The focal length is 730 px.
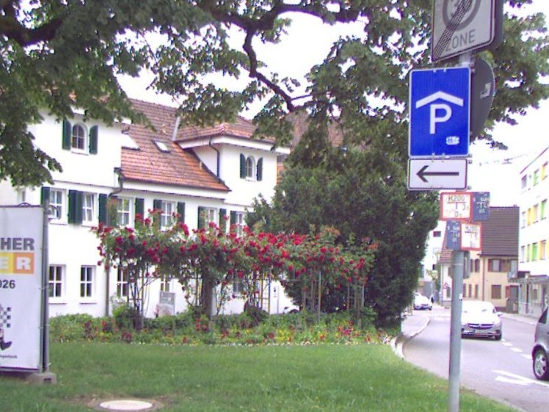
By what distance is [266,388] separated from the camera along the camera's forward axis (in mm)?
7837

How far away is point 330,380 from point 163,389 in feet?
7.99

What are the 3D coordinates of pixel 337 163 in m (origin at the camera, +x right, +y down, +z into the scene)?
(1.07, -0.70, 13.20)

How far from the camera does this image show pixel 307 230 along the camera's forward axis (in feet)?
85.0

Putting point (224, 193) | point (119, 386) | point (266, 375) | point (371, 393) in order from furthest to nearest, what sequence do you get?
point (224, 193) → point (266, 375) → point (371, 393) → point (119, 386)

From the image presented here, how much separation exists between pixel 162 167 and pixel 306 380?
22092 mm

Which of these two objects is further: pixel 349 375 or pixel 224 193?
pixel 224 193

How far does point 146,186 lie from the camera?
27955mm

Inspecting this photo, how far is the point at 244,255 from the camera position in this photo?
18702 mm

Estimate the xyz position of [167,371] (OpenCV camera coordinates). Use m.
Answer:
(-1.35, 2.00, 8.99)

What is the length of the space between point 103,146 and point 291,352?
15.9 m

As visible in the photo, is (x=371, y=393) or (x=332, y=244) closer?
(x=371, y=393)

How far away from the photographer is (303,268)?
20.8 metres

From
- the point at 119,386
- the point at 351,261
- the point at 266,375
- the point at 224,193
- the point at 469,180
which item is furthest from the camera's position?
the point at 224,193

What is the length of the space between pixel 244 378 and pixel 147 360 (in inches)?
88.7

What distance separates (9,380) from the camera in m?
7.31

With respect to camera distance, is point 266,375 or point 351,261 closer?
point 266,375

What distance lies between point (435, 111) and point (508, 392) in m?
6.23

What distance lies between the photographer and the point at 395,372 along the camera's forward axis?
33.7 ft

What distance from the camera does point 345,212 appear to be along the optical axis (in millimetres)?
24635

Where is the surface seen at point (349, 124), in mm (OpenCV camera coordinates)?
(1198, -1284, 12616)

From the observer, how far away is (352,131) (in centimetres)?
1310

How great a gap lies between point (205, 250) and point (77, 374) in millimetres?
9909
